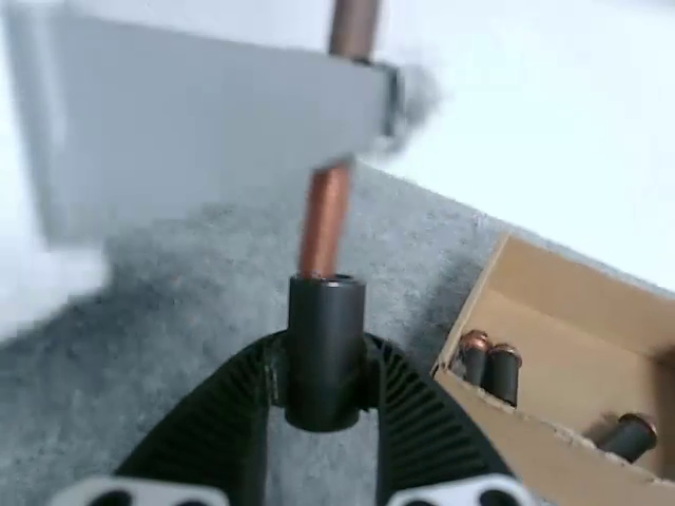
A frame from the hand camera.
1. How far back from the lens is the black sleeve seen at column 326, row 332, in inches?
around 4 inches
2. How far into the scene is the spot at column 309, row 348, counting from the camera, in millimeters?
around 112 millimeters
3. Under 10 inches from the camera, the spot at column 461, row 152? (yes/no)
no
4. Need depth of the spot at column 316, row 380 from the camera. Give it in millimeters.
around 112 millimeters
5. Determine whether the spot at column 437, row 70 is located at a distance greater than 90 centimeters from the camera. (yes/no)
no
